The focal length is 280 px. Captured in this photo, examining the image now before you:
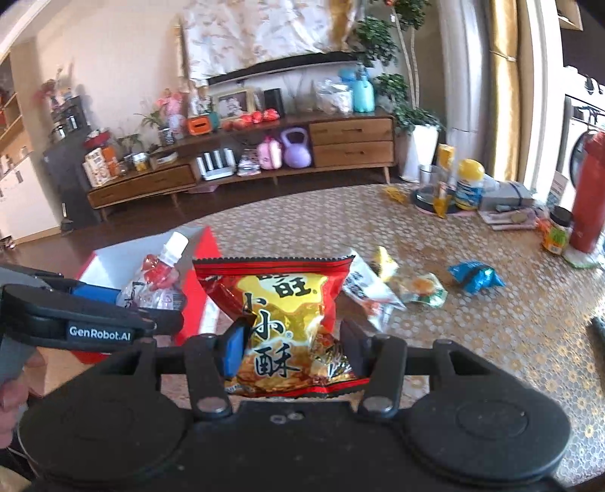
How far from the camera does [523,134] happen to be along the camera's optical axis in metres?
1.12

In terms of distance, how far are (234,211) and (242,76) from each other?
144.3 centimetres

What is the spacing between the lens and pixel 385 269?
41.8 centimetres

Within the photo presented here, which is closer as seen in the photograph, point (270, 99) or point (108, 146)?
point (270, 99)

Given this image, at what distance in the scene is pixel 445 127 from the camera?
1.53 m

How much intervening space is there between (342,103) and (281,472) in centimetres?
175.6

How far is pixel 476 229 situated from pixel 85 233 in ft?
9.24

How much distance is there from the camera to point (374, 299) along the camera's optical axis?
0.37m

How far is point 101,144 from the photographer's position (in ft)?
6.28

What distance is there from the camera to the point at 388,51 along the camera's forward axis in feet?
4.15

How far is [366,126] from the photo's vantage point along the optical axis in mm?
1512

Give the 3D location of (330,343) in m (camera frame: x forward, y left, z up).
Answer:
(0.133, -0.016, -0.042)

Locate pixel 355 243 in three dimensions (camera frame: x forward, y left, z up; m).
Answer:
(0.530, -0.112, 0.027)

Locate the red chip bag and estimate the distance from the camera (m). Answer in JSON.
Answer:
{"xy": [280, 302], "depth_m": 0.139}

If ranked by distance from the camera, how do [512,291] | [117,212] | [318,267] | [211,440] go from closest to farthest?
[211,440]
[318,267]
[512,291]
[117,212]

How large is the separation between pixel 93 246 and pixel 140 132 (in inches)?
40.06

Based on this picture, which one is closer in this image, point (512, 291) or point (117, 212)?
point (512, 291)

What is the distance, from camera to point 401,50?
4.311 ft
